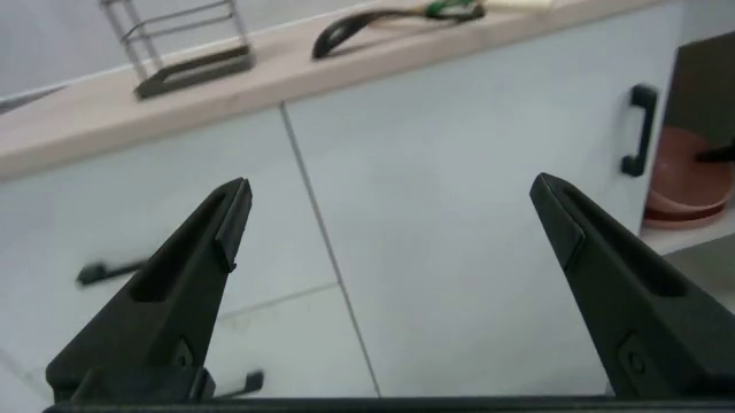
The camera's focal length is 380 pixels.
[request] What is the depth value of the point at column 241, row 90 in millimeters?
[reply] Estimated at 325 mm.
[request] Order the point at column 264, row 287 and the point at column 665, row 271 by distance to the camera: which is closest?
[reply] Going with the point at column 665, row 271.
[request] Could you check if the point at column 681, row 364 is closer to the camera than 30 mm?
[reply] no
